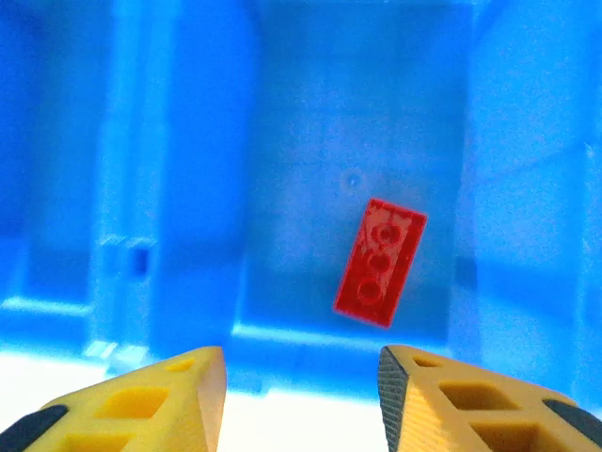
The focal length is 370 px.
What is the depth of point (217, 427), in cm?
8.6
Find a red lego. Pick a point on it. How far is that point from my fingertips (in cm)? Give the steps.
Where the fingertips would meet: at (302, 366), depth ≈ 9.3 cm
Red lego: at (389, 234), depth ≈ 20.0 cm
Ahead = object depth − fingertip depth = 20.0 − 9.3 = 10.7 cm
Right of the fingertips ≈ 4.9 cm
Down from the fingertips ≈ -3.1 cm
Straight-line distance = √(ahead² + right² + down²) = √(10.7² + 4.9² + (-3.1)²) = 12.2 cm
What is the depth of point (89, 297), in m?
0.24
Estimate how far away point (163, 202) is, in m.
0.13
